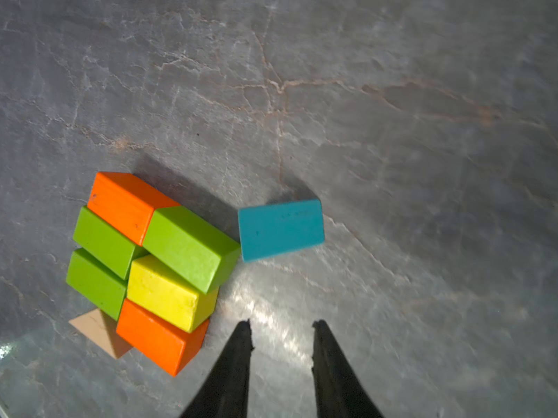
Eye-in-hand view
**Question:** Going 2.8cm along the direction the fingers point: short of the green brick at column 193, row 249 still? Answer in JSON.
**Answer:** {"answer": true}

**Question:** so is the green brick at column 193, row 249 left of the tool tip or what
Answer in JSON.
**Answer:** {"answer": true}

